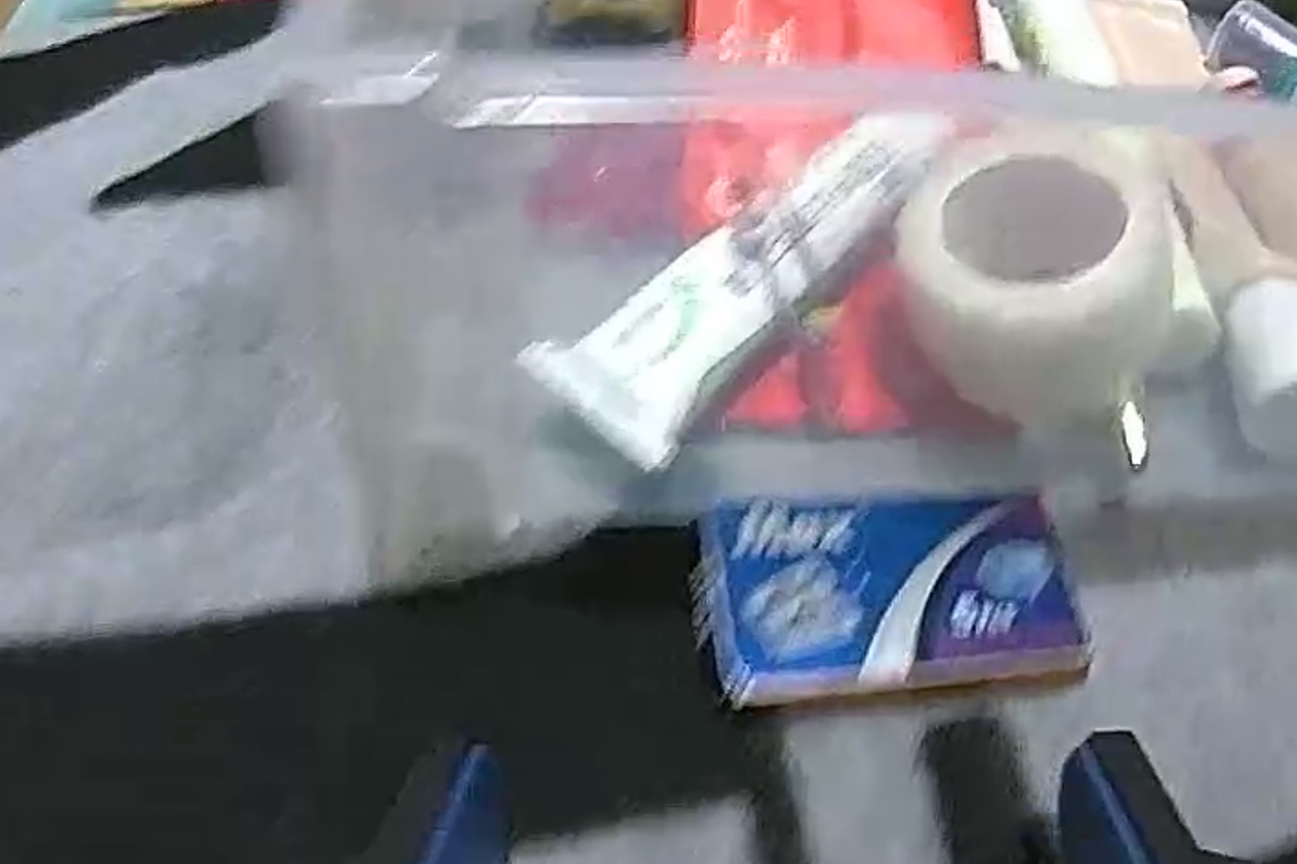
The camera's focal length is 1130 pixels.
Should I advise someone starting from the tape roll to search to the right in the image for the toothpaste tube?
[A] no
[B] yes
[A]

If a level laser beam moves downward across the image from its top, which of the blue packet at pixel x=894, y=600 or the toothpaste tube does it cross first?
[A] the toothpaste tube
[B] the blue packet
[A]

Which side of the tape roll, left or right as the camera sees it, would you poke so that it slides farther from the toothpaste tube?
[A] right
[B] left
[B]

